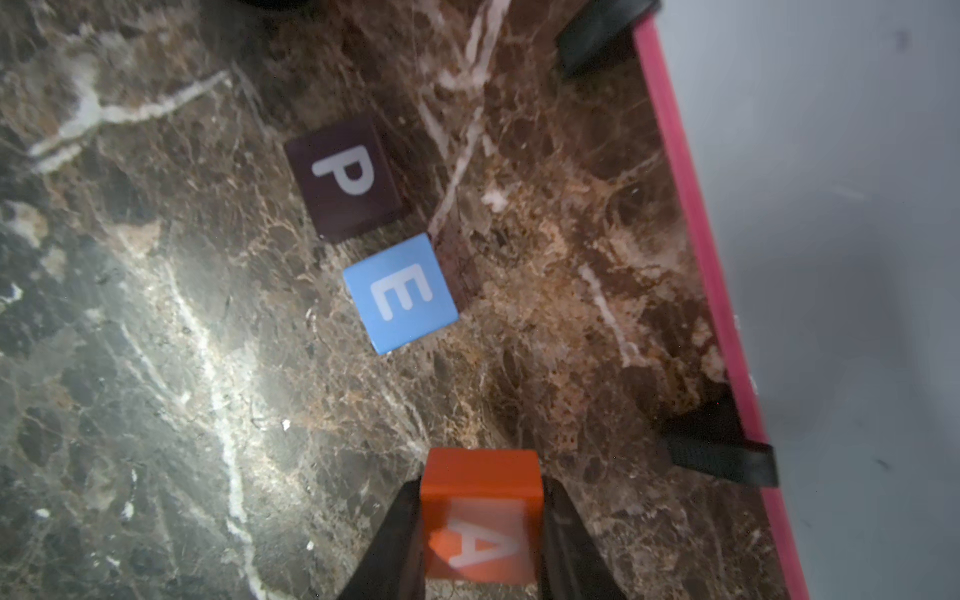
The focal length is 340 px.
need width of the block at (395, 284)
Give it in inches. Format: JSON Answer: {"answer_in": 1.2}
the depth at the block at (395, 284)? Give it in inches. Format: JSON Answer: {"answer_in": 4.4}
